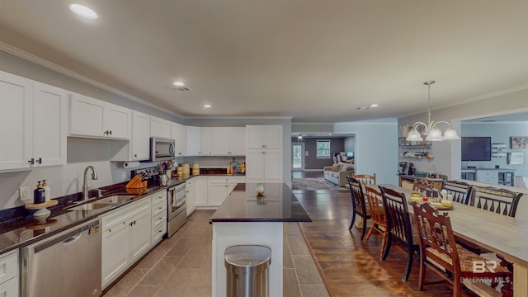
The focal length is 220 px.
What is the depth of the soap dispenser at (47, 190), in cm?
208.8
